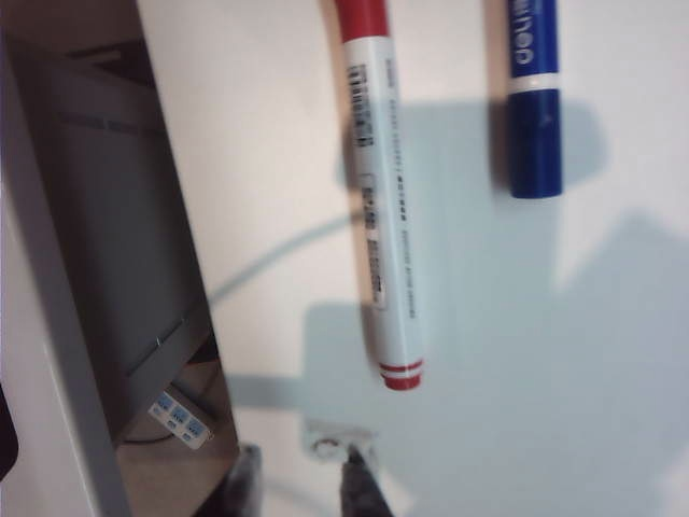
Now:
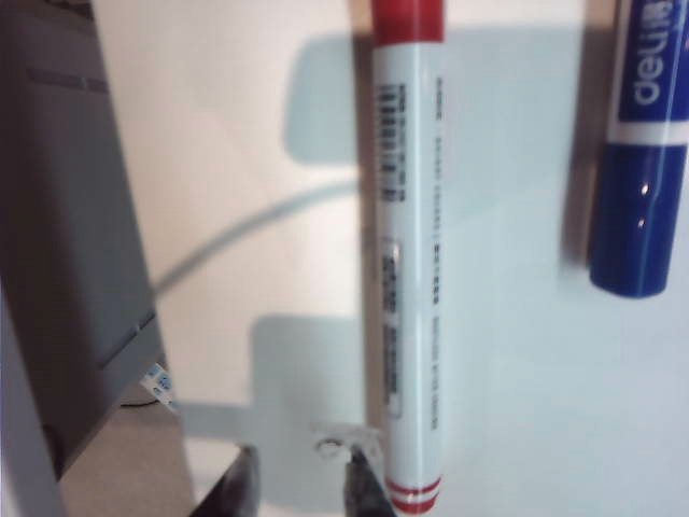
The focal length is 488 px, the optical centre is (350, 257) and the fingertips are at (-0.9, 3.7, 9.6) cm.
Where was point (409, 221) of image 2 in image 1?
[378, 158]
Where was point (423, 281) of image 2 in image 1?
[393, 203]
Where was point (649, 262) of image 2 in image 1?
[546, 171]
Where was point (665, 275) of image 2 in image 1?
[560, 179]
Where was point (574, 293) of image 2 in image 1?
[503, 211]
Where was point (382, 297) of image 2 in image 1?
[365, 219]
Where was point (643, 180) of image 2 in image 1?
[532, 116]
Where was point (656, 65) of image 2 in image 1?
[526, 37]
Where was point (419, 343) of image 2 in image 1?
[394, 249]
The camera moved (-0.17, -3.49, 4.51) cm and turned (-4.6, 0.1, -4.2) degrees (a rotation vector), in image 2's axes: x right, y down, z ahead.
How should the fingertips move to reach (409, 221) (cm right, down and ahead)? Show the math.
Same point in image 1: (378, 158)
Lens distortion: small
Corrected for the turn = (378, 158) rotated by (4.6, -0.1, 4.2) degrees = (386, 119)
Parallax in y = 119 - 221 = -102 px
Pixels from centre = 119 - 257 = -138 px
Depth = (focal length * move down - pixels from centre * move ahead) / parallax = (488 * (-3.49) - (-138) * 4.51) / (-102) = (-1703.12 - (-622.38)) / (-102) = -1080.74 / (-102) = 10.6 cm
Right of the camera = (x - centre x) * depth / focal length = (409 - 350) * 10.6 / 488 = 1.3 cm
Down from the camera = (y - centre y) * depth / focal length = (221 - 257) * 10.6 / 488 = -0.8 cm
From the fingertips = (right, down, depth) - fingertips = (1.3, -0.8, 10.6) - (-0.9, 3.7, 9.6) = (2.2, -4.5, 1.0) cm
Would closing now pinch that exact spot? no
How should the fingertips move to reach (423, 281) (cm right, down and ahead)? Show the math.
Same point in image 1: (393, 203)
Lens distortion: small
Corrected for the turn = (393, 203) rotated by (4.6, -0.1, 4.2) degrees = (398, 166)
Parallax in y = 166 - 281 = -115 px
Pixels from centre = 166 - 257 = -91 px
Depth = (focal length * move down - pixels from centre * move ahead) / parallax = (488 * (-3.49) - (-91) * 4.51) / (-115) = (-1703.12 - (-410.41)) / (-115) = -1292.71 / (-115) = 11.2 cm
Right of the camera = (x - centre x) * depth / focal length = (423 - 350) * 11.2 / 488 = 1.7 cm
Down from the camera = (y - centre y) * depth / focal length = (281 - 257) * 11.2 / 488 = 0.6 cm
From the fingertips = (right, down, depth) - fingertips = (1.7, 0.6, 11.2) - (-0.9, 3.7, 9.6) = (2.6, -3.1, 1.6) cm
Would closing now pinch that exact spot? no
